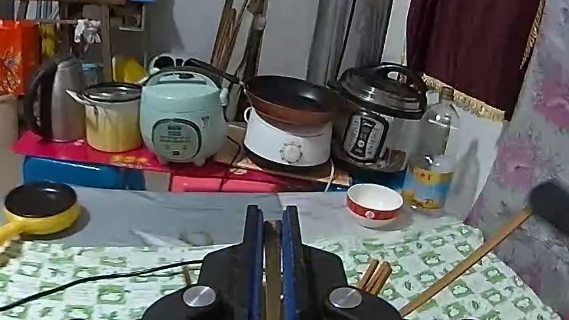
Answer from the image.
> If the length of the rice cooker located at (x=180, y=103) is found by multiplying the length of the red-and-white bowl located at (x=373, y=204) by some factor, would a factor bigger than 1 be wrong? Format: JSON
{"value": "no"}
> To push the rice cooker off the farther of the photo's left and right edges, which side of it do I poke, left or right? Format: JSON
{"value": "left"}
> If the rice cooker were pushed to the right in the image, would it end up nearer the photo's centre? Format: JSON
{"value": "yes"}
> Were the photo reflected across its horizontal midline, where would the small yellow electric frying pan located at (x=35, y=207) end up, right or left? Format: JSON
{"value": "left"}
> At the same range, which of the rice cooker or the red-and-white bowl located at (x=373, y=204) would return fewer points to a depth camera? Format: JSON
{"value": "the red-and-white bowl"}
